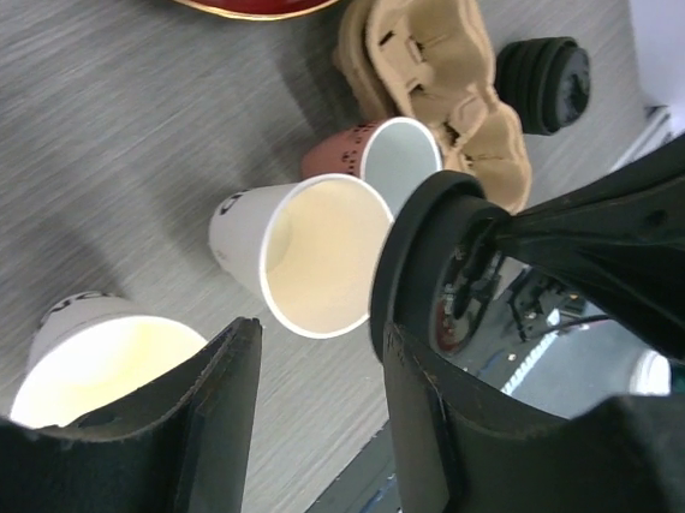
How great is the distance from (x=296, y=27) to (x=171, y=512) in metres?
0.340

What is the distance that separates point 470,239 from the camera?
7.52 inches

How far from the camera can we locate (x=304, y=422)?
0.400 meters

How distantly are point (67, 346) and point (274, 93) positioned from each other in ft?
0.734

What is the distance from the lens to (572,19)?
53.1 cm

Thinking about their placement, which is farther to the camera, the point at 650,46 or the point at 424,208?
the point at 650,46

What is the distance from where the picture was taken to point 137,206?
294 millimetres

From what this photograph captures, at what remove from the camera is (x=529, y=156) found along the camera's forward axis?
523 mm

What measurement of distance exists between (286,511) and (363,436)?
9.5 cm

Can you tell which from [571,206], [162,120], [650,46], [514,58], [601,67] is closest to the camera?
[571,206]

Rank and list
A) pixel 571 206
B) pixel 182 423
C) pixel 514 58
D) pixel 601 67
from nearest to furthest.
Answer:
1. pixel 182 423
2. pixel 571 206
3. pixel 514 58
4. pixel 601 67

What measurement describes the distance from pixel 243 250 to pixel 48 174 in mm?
122

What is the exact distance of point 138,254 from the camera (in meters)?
0.299

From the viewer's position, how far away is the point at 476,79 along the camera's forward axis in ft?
1.185

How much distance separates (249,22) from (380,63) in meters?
0.096

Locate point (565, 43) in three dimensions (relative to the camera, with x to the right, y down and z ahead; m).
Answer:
(0.208, -0.198, 0.447)

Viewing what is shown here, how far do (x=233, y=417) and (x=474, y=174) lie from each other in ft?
1.218

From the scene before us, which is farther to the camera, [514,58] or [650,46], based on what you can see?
[650,46]

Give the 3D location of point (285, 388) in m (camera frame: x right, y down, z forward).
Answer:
(-0.047, 0.108, 0.383)

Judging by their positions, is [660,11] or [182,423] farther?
[660,11]

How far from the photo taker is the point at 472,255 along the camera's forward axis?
197 mm

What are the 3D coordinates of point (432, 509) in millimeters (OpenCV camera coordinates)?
(15, 43, 79)

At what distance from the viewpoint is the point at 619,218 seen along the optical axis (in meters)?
0.143
